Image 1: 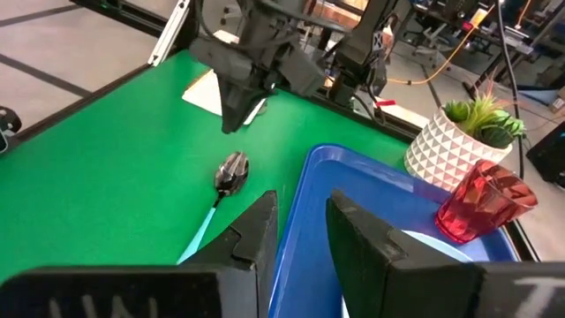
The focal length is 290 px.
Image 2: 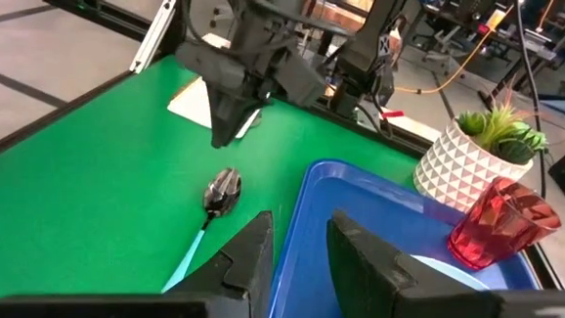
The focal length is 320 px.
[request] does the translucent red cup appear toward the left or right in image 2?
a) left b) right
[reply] b)
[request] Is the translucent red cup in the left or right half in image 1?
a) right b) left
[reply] a)
